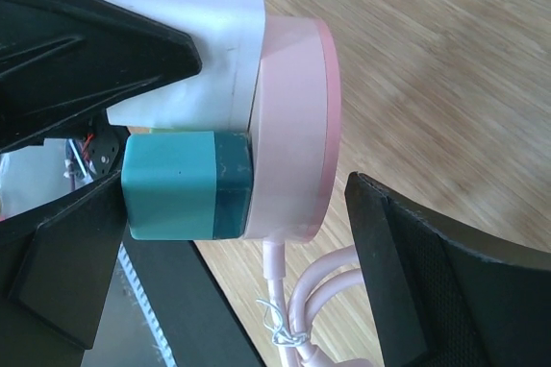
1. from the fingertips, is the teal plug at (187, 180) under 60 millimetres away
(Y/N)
Y
